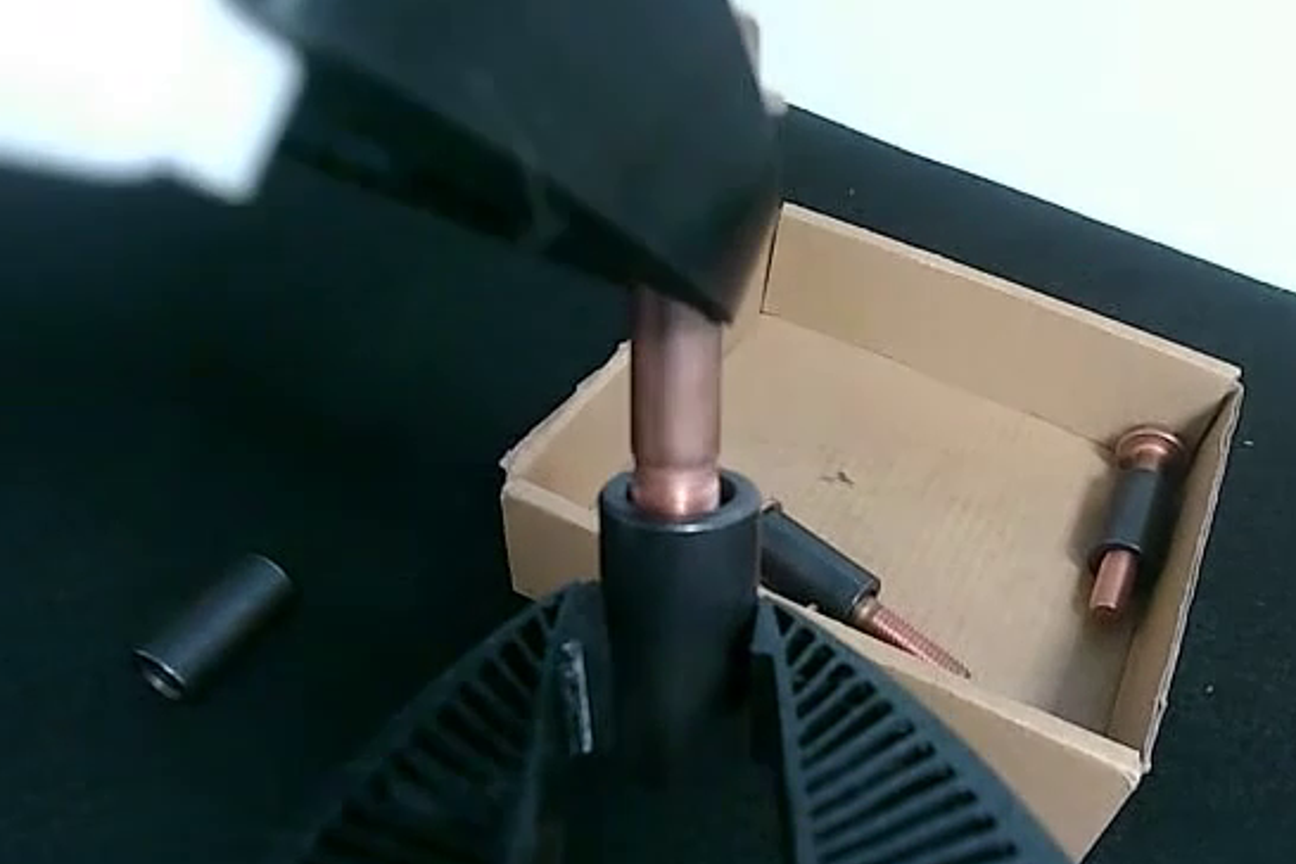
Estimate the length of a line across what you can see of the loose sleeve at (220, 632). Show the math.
Real span ~ 1.5 cm
Endpoints: (195, 601), (235, 649)
Span in pixels = sqrt((235 - 195)**2 + (649 - 601)**2) = 62 px
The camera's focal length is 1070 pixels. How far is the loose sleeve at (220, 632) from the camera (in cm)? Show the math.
Distance from the camera = focal length * real span / span in pixels = 1070 * 1.5 / 62 = 25.9 cm
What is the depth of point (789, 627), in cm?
12.8
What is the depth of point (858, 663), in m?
0.115
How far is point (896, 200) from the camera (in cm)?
46.1
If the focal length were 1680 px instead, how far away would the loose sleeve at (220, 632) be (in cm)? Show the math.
Distance from the camera = focal length * real span / span in pixels = 1680 * 1.5 / 62 = 40.6 cm
